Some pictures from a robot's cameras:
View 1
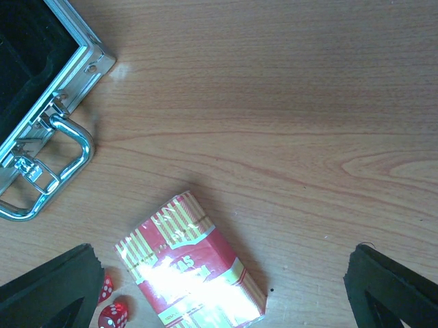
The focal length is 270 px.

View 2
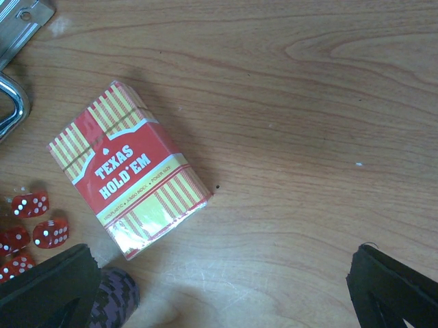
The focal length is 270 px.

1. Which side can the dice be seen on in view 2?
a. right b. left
b
